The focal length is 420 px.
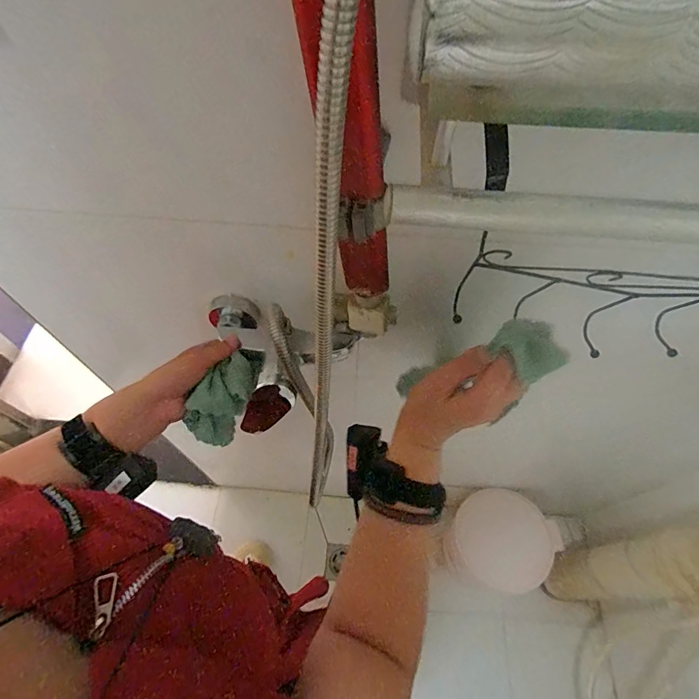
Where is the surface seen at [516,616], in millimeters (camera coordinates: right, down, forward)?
(544, 866, 1357)

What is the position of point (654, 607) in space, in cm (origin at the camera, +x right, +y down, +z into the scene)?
(80.6, 68.0, 110.2)

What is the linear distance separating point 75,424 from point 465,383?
384mm

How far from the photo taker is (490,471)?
4.193 feet

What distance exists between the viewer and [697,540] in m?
0.741

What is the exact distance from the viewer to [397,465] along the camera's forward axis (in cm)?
37.8

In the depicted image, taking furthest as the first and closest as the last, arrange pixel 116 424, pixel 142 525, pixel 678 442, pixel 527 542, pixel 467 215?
pixel 527 542 → pixel 678 442 → pixel 116 424 → pixel 142 525 → pixel 467 215

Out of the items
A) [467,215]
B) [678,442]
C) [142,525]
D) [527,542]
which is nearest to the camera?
[467,215]

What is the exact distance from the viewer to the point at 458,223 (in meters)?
0.201

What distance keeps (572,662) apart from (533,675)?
0.402 feet

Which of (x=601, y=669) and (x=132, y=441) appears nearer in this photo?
(x=132, y=441)

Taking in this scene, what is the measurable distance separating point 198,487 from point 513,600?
3.699 ft

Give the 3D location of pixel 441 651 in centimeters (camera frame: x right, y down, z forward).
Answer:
(30.4, 100.1, 138.4)

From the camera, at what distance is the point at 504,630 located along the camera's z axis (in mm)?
1354

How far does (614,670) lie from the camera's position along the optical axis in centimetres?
111.0

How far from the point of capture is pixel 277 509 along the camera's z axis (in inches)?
56.72

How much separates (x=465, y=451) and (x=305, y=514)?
22.99 inches

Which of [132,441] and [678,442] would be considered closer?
[132,441]

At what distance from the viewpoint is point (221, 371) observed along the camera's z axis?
1.532ft

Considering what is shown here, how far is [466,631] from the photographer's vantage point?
139.3 cm

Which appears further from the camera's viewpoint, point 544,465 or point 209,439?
point 544,465

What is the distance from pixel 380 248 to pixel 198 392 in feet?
0.839

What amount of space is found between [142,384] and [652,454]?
1132mm
